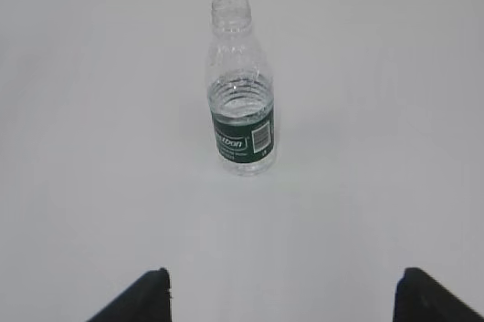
Shift needed to aim at the bottle, excluding any forward motion?
2.7cm to the left; 0.5cm up
From the tips of the fingers, how far forward along the approach axis is the bottle?
27.8cm
